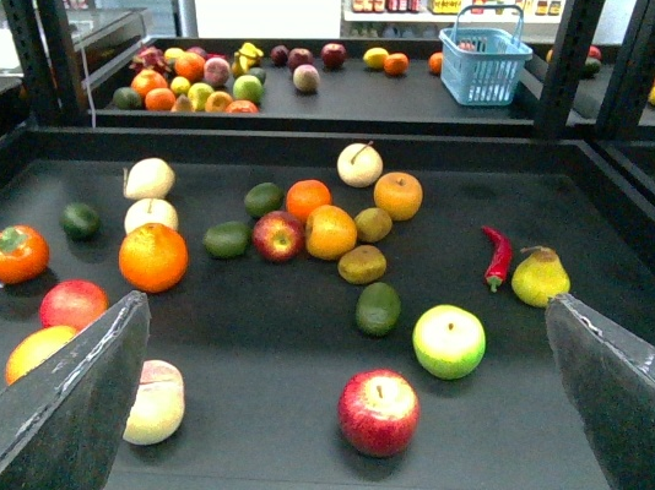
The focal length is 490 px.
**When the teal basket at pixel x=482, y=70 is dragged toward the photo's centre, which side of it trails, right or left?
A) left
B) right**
B

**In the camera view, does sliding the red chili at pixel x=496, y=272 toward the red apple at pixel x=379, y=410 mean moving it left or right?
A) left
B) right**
A

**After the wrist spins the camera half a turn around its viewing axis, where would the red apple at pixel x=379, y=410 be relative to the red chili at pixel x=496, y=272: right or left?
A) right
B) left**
A

